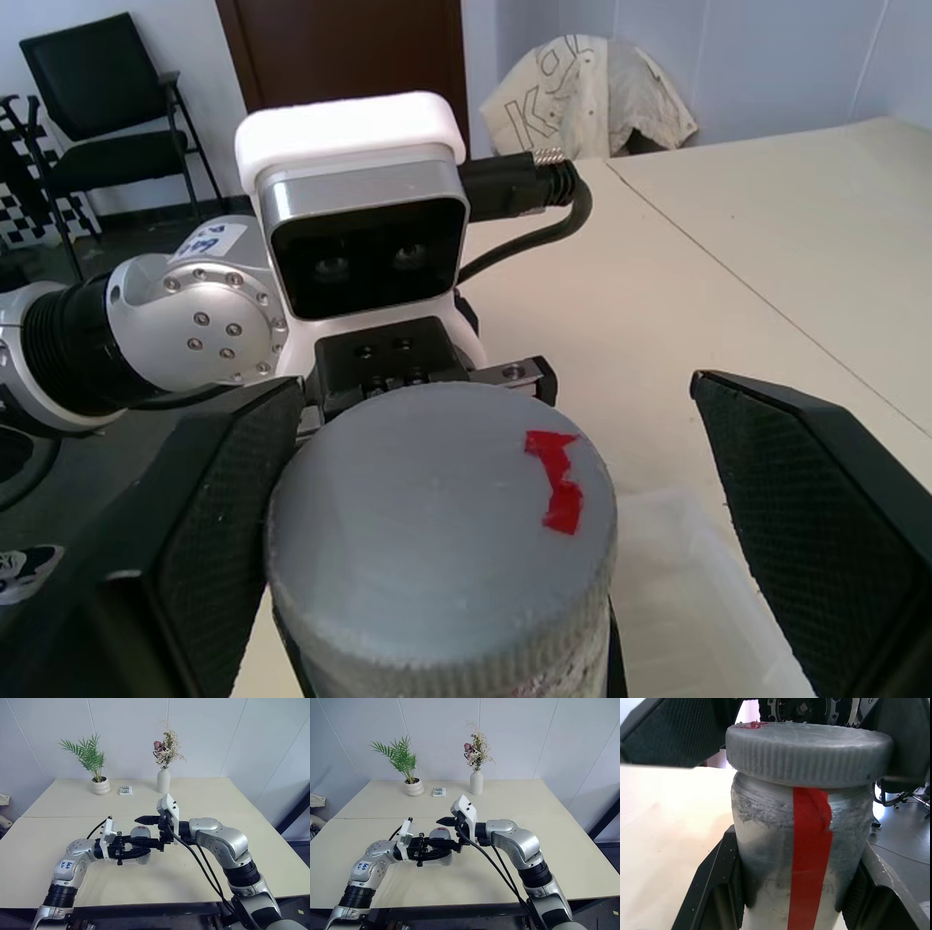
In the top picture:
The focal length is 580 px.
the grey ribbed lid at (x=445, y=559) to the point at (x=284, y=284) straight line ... 8 cm
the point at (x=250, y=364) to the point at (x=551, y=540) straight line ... 18 cm
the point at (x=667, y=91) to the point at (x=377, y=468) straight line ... 128 cm
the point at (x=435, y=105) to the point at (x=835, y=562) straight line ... 11 cm
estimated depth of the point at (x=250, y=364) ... 23 cm
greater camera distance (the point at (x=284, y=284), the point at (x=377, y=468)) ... The point at (x=284, y=284)
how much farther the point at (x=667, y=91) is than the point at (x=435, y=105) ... 103 cm
